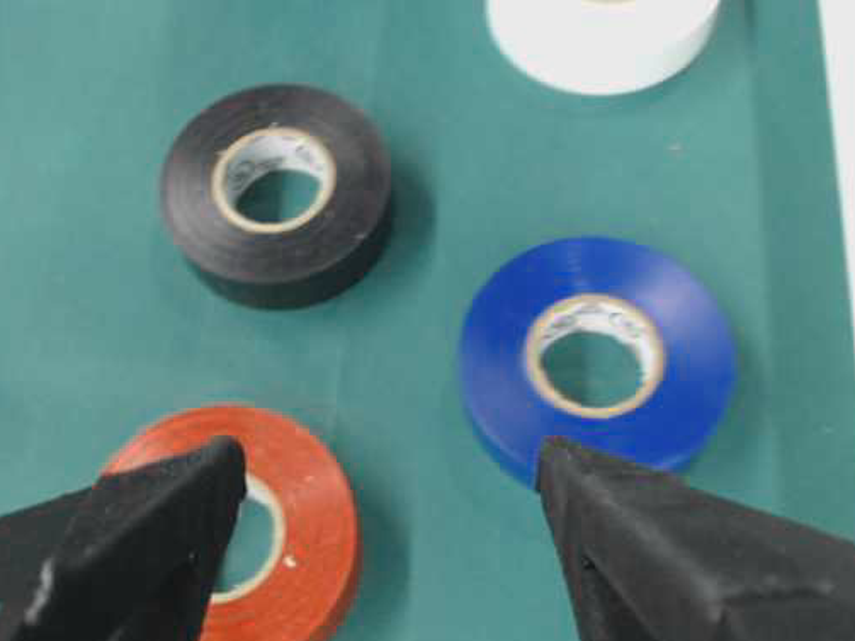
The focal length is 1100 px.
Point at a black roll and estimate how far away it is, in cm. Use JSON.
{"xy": [294, 262], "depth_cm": 31.9}
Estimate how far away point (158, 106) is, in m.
0.366
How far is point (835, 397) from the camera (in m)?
0.311
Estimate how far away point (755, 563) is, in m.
0.098
